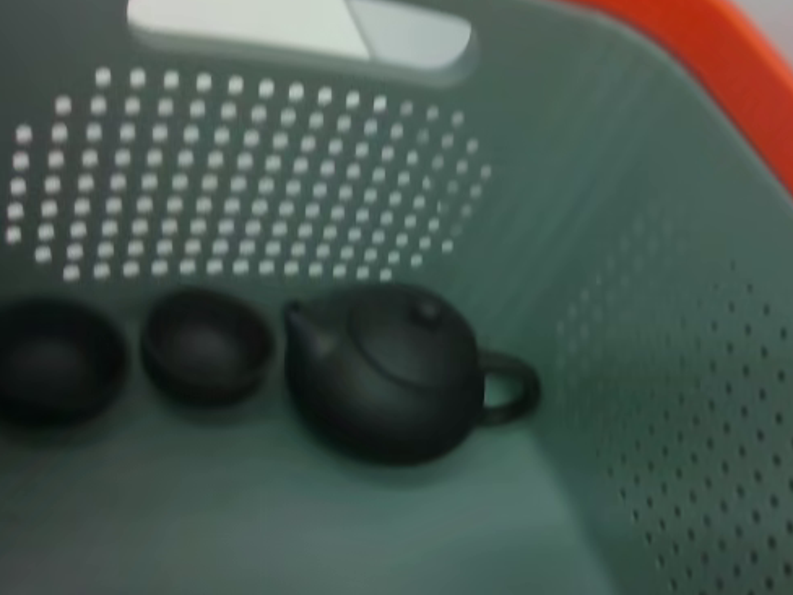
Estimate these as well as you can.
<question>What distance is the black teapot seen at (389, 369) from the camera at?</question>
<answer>365mm.</answer>
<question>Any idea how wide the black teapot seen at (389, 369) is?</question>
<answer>70mm.</answer>
